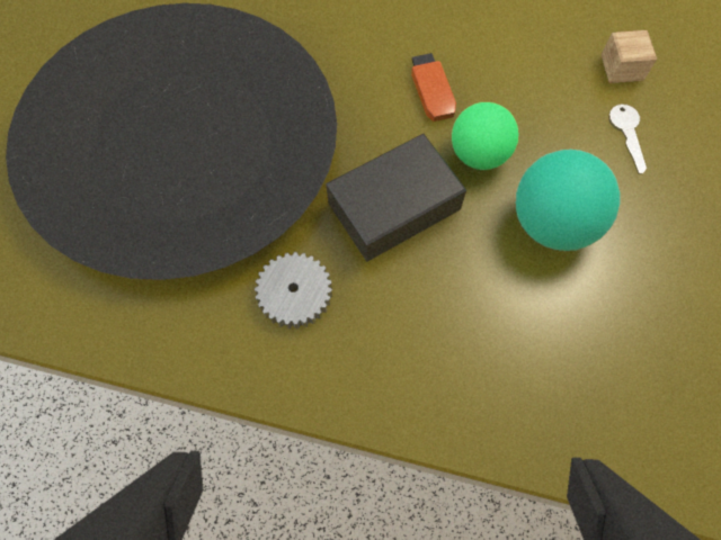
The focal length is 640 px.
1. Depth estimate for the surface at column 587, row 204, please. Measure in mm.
The depth is 330 mm.
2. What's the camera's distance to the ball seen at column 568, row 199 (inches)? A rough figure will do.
About 13 in.
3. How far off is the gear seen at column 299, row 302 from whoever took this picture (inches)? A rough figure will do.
It's roughly 14 in from the lens.
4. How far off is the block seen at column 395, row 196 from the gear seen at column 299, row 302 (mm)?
80 mm or so.
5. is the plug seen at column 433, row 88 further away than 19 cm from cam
Yep.
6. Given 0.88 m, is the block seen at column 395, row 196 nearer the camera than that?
Yep.
